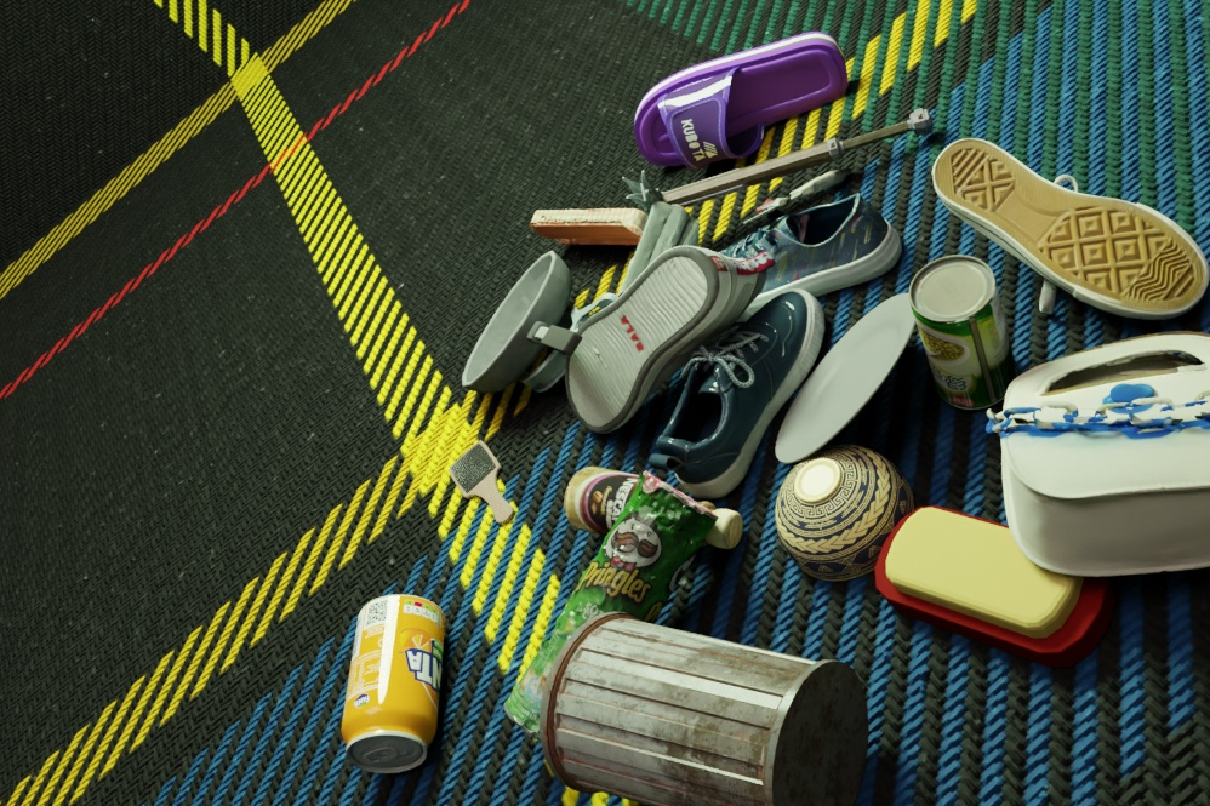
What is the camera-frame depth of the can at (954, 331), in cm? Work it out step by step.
Opposite edges: (944, 256), (980, 410)
Real size parallel to the image plane: about 12.5 cm
Size in the image = sqrt((980 - 944)^2 + (410 - 256)^2) = 158 px
Focal length: about 1110 px
Distance = focal length * real size / size in the image = 1110 * 12.5 / 158 = 87.8 cm
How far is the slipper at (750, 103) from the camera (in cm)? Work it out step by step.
Opposite edges: (633, 136), (847, 73)
Real size parallel to the image plane: about 25.5 cm
Size in the image = sqrt((847 - 633)^2 + (136 - 73)^2) = 223 px
Distance = focal length * real size / size in the image = 1110 * 25.5 / 223 = 126.9 cm
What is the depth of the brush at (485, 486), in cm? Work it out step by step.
Opposite edges: (462, 453), (511, 518)
Real size parallel to the image plane: about 8.5 cm
Size in the image = sqrt((511 - 462)^2 + (518 - 453)^2) = 81 px
Distance = focal length * real size / size in the image = 1110 * 8.5 / 81 = 116.5 cm
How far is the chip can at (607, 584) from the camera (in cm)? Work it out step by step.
Opposite edges: (680, 490), (535, 733)
Real size parallel to the image plane: about 22.7 cm
Size in the image = sqrt((680 - 535)^2 + (733 - 490)^2) = 283 px
Distance = focal length * real size / size in the image = 1110 * 22.7 / 283 = 89.0 cm
